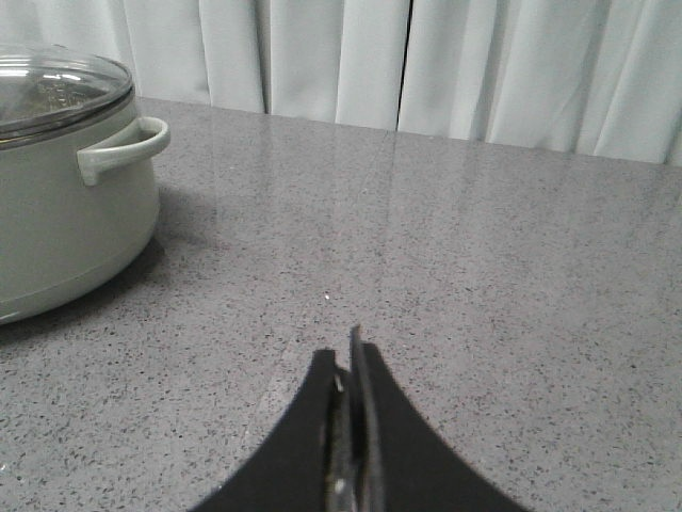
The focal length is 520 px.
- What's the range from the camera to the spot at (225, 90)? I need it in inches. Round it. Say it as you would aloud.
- thirty-one inches
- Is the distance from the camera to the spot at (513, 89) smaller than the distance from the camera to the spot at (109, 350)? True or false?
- false
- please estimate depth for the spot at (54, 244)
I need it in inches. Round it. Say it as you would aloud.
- thirteen inches
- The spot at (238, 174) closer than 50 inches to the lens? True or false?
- true
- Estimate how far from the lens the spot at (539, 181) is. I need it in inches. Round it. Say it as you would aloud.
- twenty-five inches
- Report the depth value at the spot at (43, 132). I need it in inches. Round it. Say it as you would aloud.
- twelve inches
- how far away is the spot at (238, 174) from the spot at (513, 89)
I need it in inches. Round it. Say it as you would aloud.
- fifteen inches
